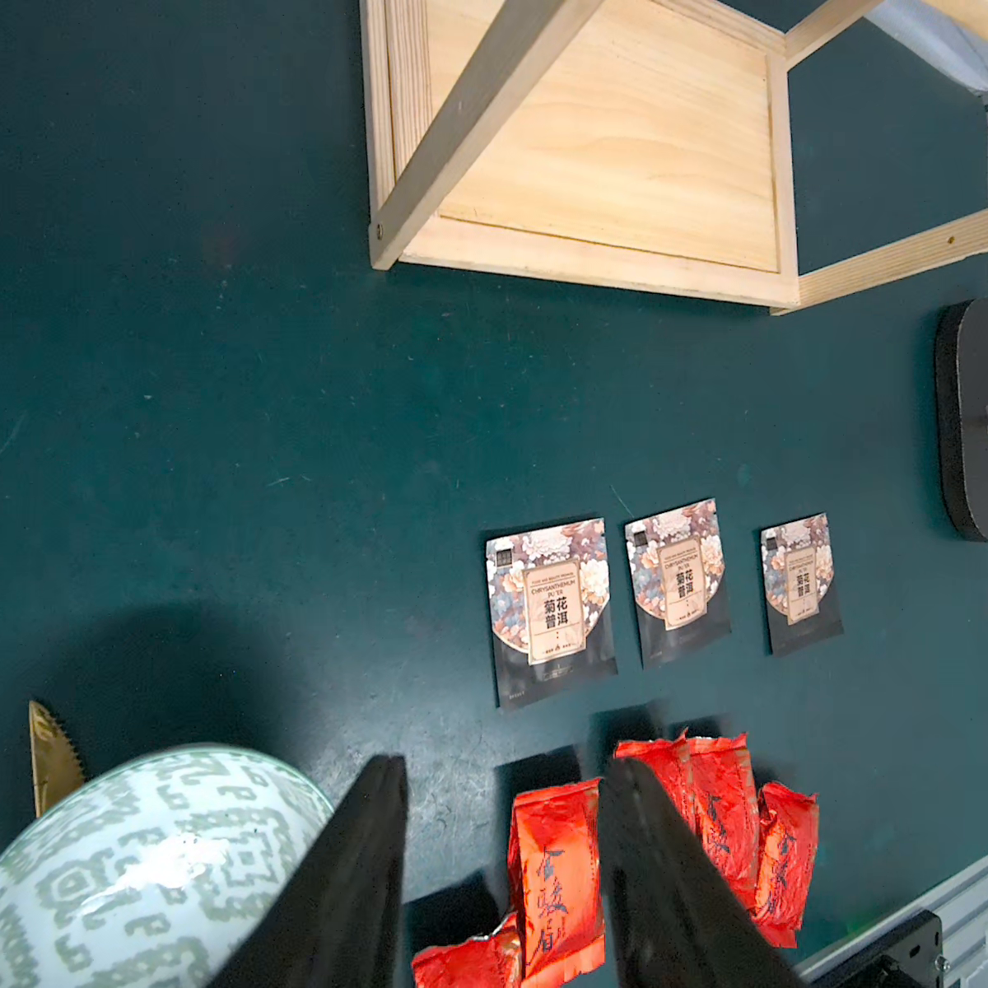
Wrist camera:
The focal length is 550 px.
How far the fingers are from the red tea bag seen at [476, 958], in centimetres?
23.6 centimetres
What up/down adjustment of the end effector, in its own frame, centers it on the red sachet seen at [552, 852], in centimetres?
down 20.3 centimetres
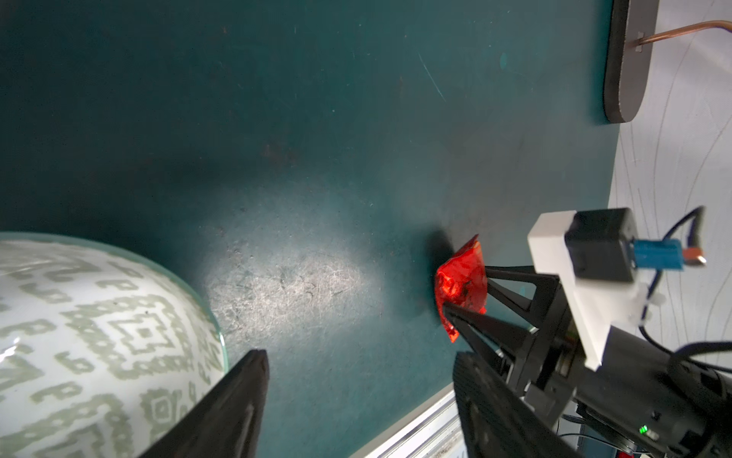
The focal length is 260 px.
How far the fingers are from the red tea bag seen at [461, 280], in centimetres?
17.4 centimetres
